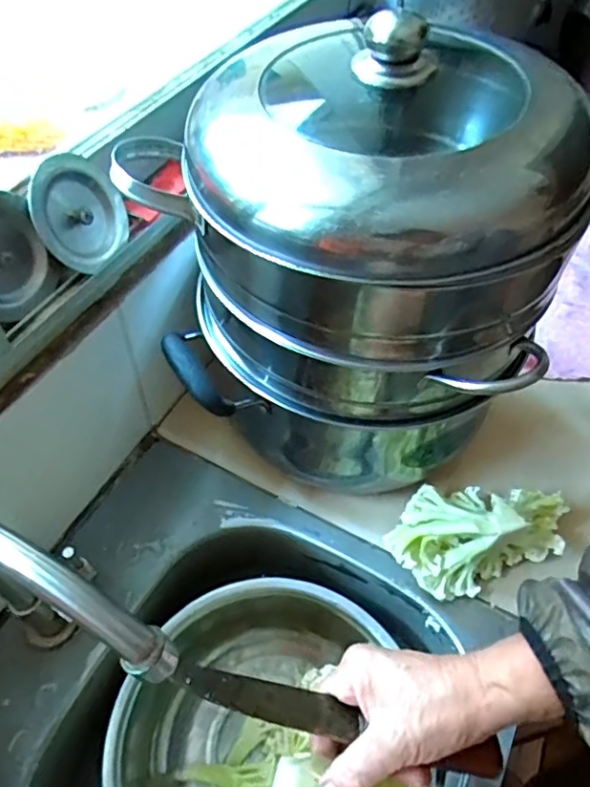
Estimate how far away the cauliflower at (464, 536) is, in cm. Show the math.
Opposite edges: (383, 540), (564, 549)
Actual size parallel to the image plane ≈ 15.9 cm
Size in pixels = √((564 − 383)² + (549 − 540)²) = 181 px
Focal length ≈ 580 px
Distance from the camera = focal length × actual size ÷ size in pixels = 580 × 15.9 ÷ 181 = 51.0 cm
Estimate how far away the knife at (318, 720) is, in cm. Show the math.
Opposite edges: (174, 675), (501, 762)
Actual size parallel to the image plane ≈ 21.3 cm
Size in pixels = √((501 − 174)² + (762 − 675)²) = 338 px
Distance from the camera = focal length × actual size ÷ size in pixels = 580 × 21.3 ÷ 338 = 36.6 cm
